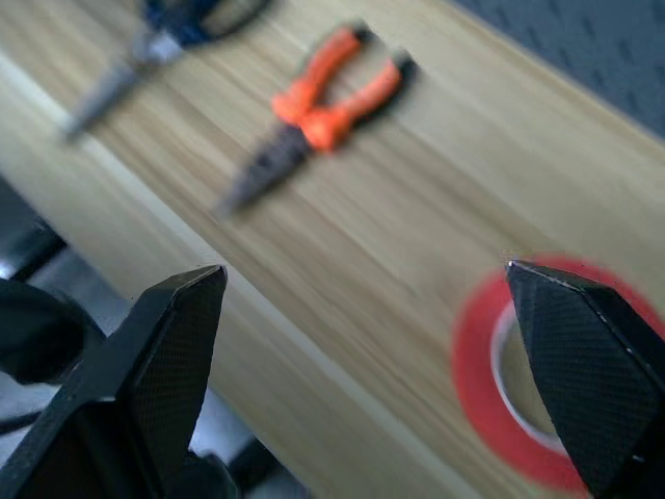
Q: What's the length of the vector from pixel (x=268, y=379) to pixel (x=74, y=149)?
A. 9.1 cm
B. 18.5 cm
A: B.
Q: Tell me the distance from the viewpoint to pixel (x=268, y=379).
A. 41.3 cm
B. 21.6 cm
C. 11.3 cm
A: B.
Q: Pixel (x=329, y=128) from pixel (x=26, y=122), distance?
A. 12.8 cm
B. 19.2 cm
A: B.
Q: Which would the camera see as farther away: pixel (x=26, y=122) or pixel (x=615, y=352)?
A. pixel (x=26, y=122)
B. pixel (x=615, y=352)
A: A.
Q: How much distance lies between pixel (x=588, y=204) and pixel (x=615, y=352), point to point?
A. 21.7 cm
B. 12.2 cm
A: A.
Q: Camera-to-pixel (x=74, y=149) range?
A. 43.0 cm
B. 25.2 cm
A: B.
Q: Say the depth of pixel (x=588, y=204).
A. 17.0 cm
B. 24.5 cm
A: B.
